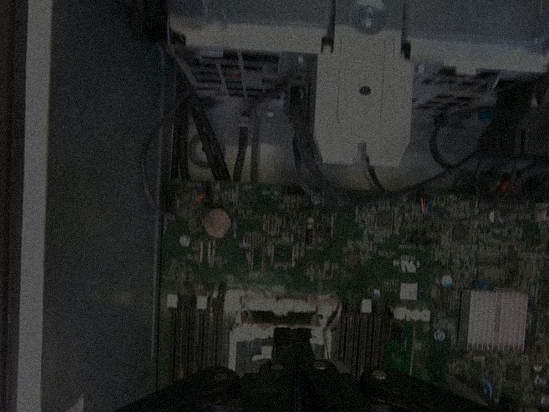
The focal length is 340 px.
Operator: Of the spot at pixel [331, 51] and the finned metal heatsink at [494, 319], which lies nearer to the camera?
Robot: the spot at pixel [331, 51]
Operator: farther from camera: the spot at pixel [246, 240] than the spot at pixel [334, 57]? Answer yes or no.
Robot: yes
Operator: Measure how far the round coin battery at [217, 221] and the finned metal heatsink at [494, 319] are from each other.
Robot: ~8.5 in
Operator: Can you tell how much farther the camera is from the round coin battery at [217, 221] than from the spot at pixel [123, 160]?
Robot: ~2.5 in
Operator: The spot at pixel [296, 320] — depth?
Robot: ~9.9 in
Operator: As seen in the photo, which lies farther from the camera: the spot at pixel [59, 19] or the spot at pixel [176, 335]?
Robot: the spot at pixel [176, 335]
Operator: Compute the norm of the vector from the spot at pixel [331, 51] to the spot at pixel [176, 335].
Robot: ~8.3 in
